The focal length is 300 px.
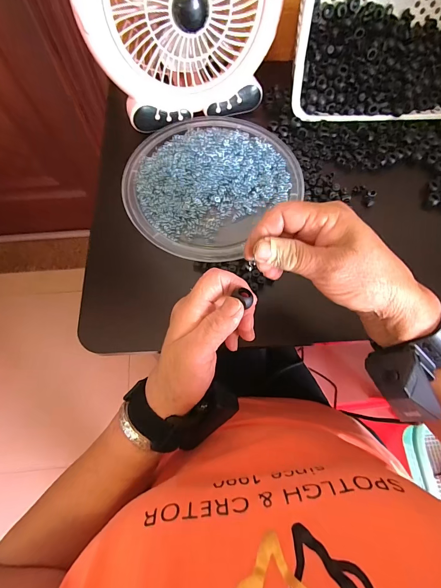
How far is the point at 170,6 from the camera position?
336 millimetres

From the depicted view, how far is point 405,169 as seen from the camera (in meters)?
0.448

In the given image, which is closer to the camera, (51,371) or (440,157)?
(440,157)

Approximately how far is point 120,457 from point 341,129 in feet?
1.661

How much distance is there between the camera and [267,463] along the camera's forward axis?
0.241m

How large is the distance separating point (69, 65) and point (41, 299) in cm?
84.0

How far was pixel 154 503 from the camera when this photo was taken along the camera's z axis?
20.4 centimetres

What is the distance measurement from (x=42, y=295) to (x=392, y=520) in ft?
4.002

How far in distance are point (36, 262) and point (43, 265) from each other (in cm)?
2.8

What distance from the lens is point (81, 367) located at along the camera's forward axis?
1.181m

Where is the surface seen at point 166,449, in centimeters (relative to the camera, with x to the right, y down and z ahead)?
(-4.5, 12.8, 24.8)

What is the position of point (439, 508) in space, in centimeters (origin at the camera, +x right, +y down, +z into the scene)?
(14.2, 13.9, 19.4)

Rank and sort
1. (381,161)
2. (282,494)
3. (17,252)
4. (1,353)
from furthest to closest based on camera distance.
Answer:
1. (17,252)
2. (1,353)
3. (381,161)
4. (282,494)

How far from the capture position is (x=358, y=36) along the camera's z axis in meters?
0.441

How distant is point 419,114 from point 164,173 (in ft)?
1.325

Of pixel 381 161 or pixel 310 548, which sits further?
pixel 381 161

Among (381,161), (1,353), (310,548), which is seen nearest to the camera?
(310,548)

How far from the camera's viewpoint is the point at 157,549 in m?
0.174

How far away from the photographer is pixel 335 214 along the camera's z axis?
0.213 meters

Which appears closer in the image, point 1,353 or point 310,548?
point 310,548

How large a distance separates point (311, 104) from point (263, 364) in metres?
0.414

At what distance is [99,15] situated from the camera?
33.2 centimetres

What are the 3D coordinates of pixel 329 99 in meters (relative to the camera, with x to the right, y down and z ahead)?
(0.158, -0.283, 0.435)
